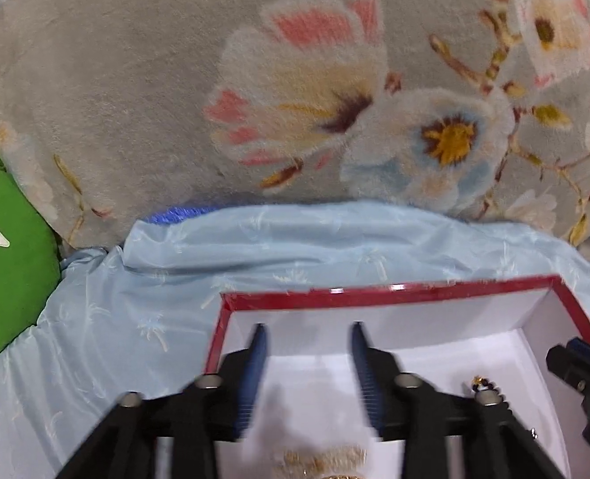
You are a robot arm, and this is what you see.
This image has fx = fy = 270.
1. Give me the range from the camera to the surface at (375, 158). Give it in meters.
0.286
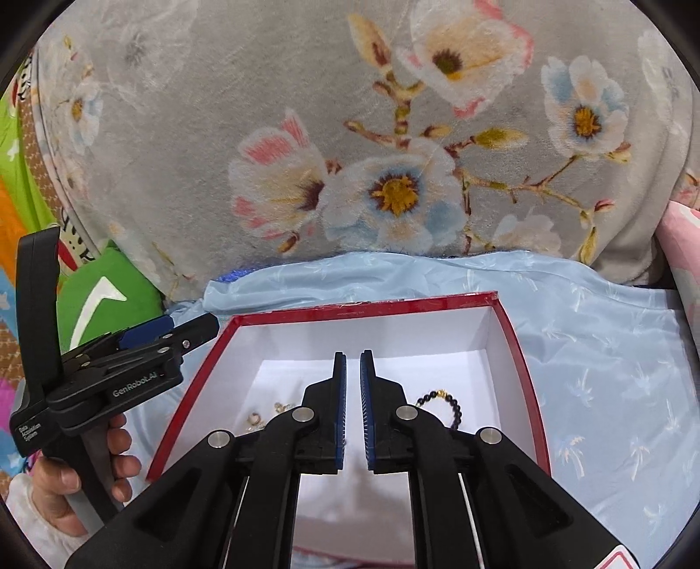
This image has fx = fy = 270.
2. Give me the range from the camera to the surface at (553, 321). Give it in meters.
0.284
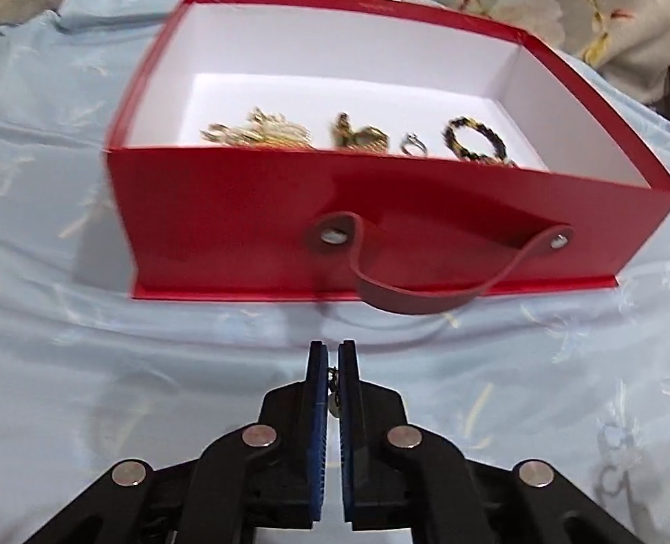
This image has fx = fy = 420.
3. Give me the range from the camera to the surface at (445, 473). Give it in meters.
0.069
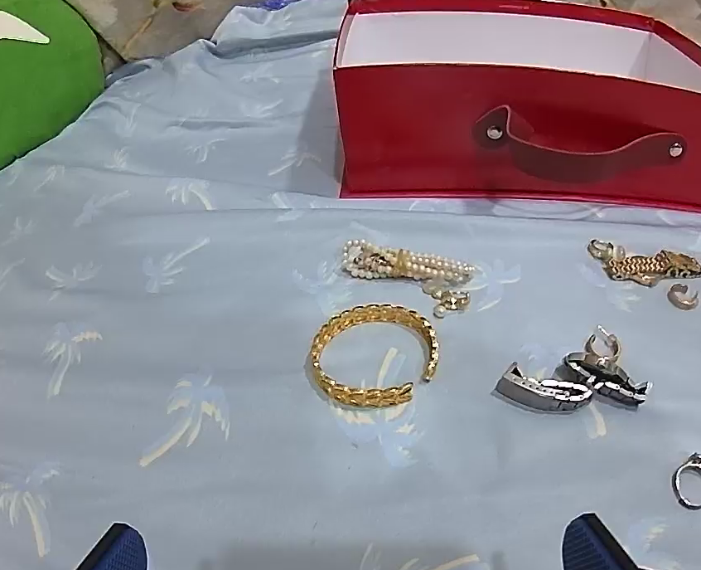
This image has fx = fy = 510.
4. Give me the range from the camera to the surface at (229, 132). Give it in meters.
0.454
